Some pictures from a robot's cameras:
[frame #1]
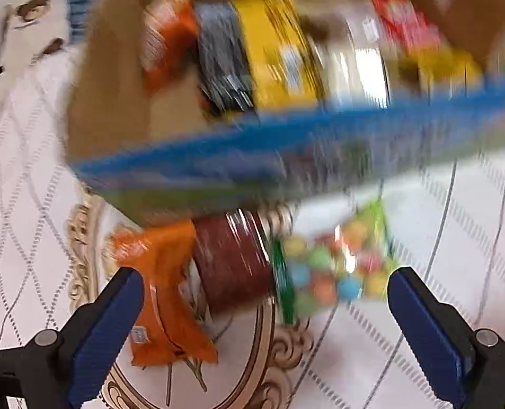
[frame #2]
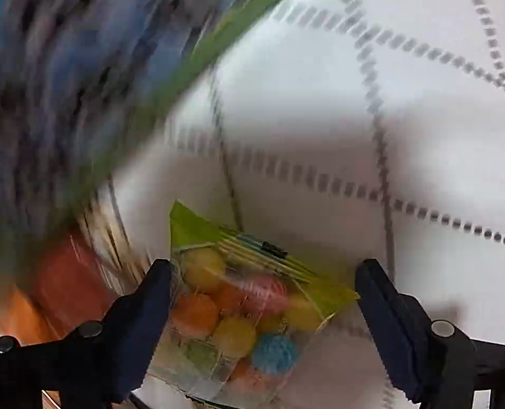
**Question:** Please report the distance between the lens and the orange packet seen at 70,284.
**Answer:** Approximately 0.131 meters.

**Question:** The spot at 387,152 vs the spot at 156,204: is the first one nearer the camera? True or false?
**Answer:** True.

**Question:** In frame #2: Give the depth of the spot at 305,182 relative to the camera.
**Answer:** Approximately 0.104 meters.

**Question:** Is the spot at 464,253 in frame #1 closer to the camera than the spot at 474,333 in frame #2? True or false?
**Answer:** False.

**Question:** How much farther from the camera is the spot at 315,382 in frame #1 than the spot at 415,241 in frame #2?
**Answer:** 0.088 meters.

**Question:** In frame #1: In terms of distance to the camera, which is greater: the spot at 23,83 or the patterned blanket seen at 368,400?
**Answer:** The spot at 23,83.

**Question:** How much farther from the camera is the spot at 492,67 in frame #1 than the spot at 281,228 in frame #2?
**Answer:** 0.082 meters.

